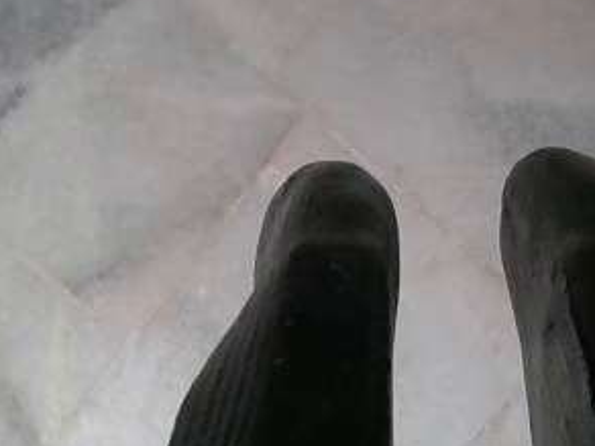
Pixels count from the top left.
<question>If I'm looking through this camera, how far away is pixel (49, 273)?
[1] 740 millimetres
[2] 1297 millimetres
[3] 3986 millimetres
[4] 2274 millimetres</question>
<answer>1</answer>
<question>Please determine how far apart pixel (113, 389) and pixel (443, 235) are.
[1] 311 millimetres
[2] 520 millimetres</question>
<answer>1</answer>
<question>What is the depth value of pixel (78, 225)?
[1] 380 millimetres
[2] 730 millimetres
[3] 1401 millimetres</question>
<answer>2</answer>
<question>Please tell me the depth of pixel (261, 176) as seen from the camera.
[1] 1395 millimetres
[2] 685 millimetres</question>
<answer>2</answer>
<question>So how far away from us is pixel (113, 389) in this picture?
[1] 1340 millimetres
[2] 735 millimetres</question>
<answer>2</answer>
